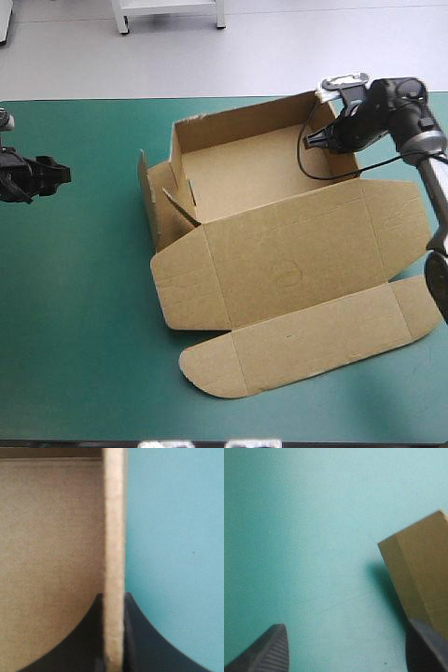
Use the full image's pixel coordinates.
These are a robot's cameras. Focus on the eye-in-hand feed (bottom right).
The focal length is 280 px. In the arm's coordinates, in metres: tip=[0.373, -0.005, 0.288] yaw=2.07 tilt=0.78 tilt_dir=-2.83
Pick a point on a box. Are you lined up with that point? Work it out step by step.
Box: at (430, 571)
Going straight down, the gripper lands at: (313, 670)
Error right in the image ~ 0.111 m
Error up in the image ~ 0.088 m
Image right, in the arm's axes = (cos(yaw), sin(yaw)) = (cos(2.07), sin(2.07)) = (-0.479, 0.878)
Image up, in the arm's axes = (-sin(yaw), cos(yaw)) = (-0.878, -0.479)
Move = error right * image right + error up * image up = 0.111 * (-0.479, 0.878) + 0.088 * (-0.878, -0.479) = (-0.130, 0.055) m
Goal = tip + move = (0.373, -0.005) + (-0.130, 0.055) = (0.243, 0.050) m
Distance to move = sqrt((-0.130)**2 + 0.055**2) = 0.141 m
Lined up (within 0.02 m)? 0.141 >= 0.02, so no
